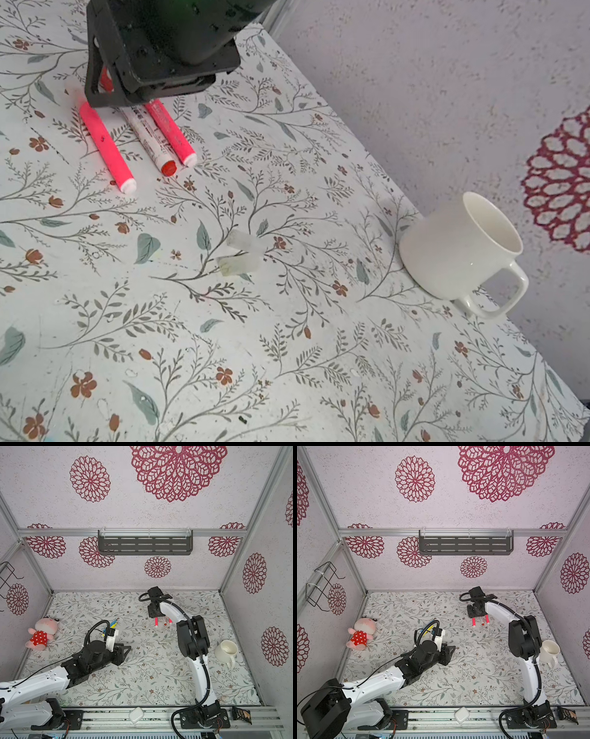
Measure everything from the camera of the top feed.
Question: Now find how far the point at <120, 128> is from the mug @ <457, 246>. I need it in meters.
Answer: 0.375 m

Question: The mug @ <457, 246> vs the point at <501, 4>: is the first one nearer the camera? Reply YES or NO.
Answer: YES

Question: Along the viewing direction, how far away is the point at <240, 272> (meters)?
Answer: 0.361 m

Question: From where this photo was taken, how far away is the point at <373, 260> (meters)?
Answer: 0.508 m

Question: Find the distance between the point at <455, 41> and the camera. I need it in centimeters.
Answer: 66.6 cm

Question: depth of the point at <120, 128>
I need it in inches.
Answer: 15.1 in

